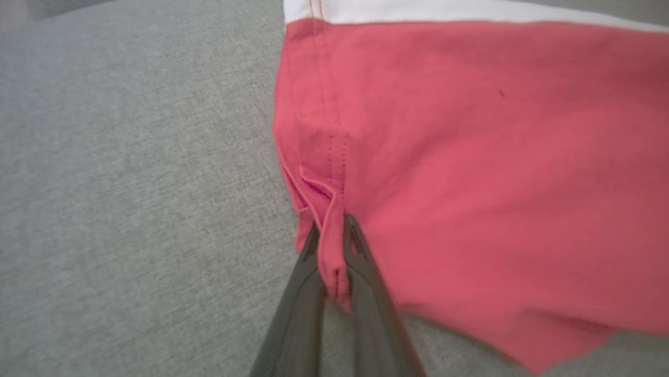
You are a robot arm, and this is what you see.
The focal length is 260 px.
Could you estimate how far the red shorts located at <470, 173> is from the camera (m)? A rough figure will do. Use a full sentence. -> In this image, the depth of the red shorts located at <470, 173> is roughly 0.11 m.
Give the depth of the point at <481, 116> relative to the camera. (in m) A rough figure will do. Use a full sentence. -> Seen from the camera, the point at <481, 116> lies at a depth of 0.12 m.
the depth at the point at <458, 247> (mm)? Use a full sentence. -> Along the camera's viewing axis, the point at <458, 247> is 95 mm out.
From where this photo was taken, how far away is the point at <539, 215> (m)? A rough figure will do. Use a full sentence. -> The camera is separated from the point at <539, 215> by 0.10 m.
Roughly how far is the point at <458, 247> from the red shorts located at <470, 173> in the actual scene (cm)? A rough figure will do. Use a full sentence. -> The segment joining the point at <458, 247> and the red shorts located at <470, 173> has a length of 3 cm.
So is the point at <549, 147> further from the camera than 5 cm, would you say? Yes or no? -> yes
